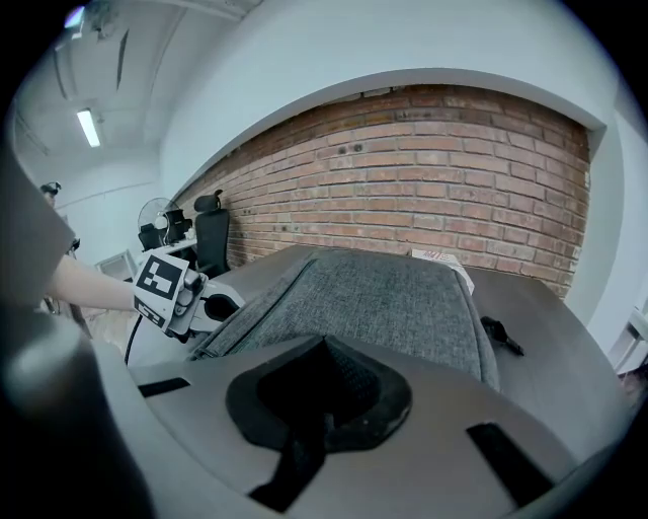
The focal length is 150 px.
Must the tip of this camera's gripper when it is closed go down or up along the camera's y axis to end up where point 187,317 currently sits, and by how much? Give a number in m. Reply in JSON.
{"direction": "down", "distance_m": 0.028}

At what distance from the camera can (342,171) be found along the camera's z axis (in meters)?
0.601

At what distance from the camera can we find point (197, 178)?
1346mm

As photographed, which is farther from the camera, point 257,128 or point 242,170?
point 242,170

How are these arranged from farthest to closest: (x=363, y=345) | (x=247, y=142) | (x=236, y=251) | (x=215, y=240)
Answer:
(x=236, y=251)
(x=215, y=240)
(x=247, y=142)
(x=363, y=345)

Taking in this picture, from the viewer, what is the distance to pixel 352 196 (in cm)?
61.6

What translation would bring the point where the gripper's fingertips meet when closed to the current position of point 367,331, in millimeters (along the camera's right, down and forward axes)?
(41, 4, 7)

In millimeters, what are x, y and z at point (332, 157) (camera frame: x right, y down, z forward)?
(37, -452, 598)

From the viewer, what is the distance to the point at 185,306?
166mm

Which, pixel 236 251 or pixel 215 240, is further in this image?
pixel 236 251

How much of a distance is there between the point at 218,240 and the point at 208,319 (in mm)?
1079

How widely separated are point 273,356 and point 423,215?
0.624 metres

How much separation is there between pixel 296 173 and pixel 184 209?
2.406 m

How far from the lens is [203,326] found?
174mm

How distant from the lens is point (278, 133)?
0.678m

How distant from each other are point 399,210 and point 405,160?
189mm

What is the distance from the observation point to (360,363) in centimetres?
7.0

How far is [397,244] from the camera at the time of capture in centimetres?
58.7

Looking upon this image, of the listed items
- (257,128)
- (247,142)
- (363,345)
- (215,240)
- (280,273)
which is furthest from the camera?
(215,240)

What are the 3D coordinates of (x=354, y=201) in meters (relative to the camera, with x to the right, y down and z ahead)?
(0.130, -0.252, 0.620)

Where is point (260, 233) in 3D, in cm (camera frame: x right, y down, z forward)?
(-44.2, -18.6, 101.1)

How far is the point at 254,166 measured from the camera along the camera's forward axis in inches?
33.33

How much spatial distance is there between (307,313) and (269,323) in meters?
0.035

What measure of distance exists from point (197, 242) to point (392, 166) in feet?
5.053

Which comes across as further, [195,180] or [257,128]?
[195,180]

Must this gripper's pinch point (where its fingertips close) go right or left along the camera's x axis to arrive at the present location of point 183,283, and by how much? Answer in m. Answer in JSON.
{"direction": "left", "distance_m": 0.188}

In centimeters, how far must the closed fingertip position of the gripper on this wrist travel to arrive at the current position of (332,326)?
1.8
